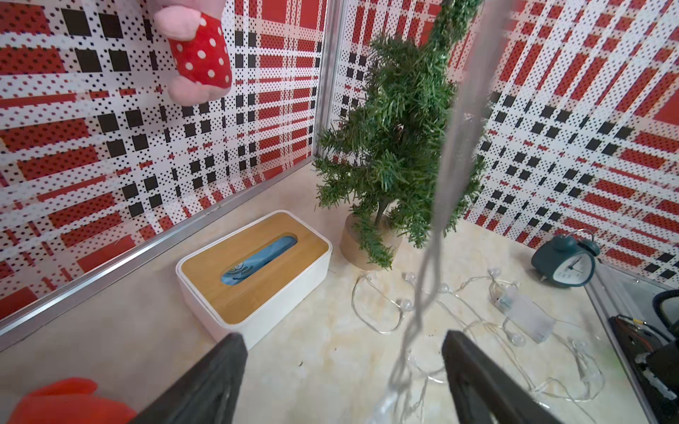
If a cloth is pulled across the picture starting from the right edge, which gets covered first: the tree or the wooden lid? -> the tree
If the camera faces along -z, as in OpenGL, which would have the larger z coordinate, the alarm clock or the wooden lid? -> the wooden lid
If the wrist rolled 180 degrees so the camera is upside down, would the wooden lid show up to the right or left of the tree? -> right
